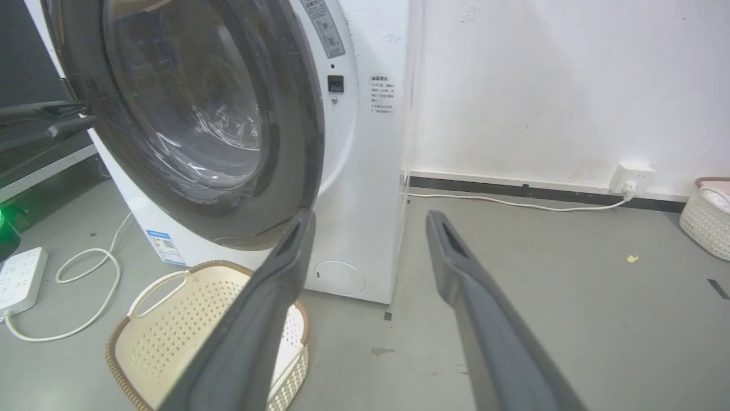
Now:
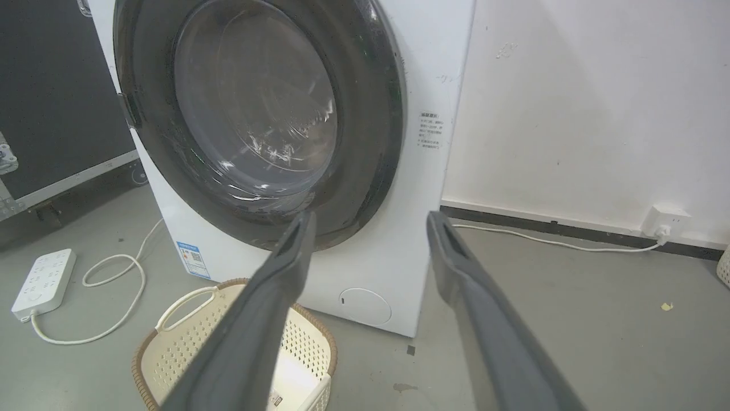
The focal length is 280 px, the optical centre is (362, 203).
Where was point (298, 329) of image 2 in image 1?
hidden
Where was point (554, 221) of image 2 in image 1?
[526, 185]
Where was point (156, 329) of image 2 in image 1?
[128, 316]
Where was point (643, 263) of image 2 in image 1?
[611, 219]
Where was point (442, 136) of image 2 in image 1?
[394, 99]
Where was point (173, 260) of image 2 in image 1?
[147, 250]
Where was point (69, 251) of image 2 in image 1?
[40, 250]
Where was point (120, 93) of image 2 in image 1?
[63, 78]
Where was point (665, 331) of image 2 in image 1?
[630, 282]
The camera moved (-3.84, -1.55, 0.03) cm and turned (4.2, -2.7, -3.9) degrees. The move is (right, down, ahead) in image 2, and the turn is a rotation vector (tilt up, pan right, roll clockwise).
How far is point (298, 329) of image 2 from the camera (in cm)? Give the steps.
In image 1: hidden, so can't triangulate
Depth by eye ≈ 53.2 cm
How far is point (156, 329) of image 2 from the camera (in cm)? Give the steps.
In image 1: (128, 316)
Lens distortion: too large to triangulate
Depth by eye ≈ 46.3 cm
